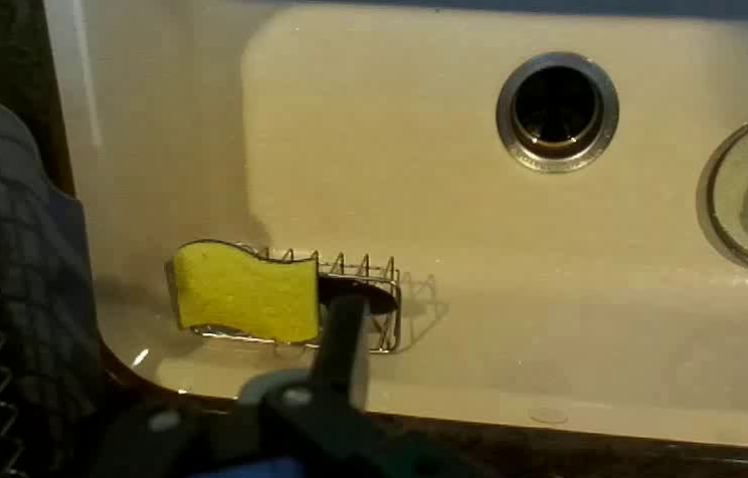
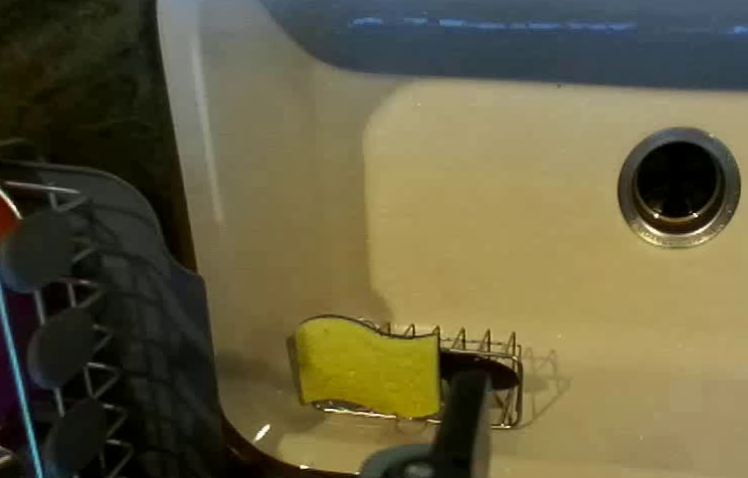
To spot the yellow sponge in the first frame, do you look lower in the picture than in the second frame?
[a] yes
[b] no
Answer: b
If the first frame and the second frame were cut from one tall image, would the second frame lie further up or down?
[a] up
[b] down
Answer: a
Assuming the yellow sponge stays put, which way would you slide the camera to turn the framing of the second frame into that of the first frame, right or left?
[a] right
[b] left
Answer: a
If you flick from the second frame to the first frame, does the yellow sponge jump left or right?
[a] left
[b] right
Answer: a
